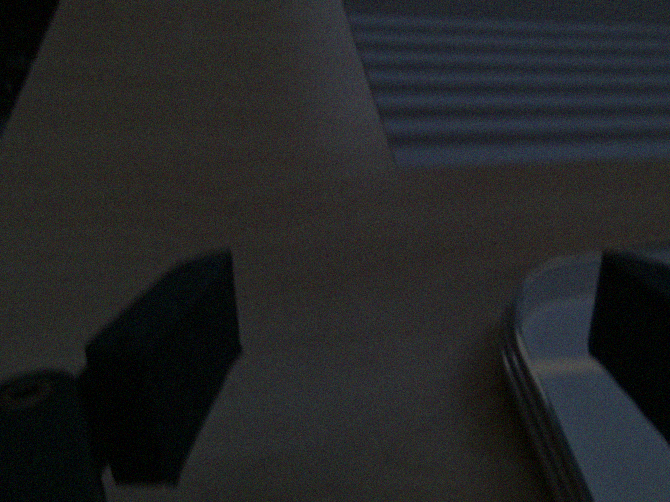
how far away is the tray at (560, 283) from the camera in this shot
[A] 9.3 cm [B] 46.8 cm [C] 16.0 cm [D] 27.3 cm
C
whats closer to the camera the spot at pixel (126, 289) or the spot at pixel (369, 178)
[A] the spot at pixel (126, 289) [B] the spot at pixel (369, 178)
A
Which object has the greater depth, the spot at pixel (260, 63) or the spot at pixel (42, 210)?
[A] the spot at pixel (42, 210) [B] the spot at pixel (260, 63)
B
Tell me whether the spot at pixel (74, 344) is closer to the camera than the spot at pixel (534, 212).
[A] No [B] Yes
B
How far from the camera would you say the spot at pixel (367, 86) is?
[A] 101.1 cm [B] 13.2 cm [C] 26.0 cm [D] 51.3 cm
C
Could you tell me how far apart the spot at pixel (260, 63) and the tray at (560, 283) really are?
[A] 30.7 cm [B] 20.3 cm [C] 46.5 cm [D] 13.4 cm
B
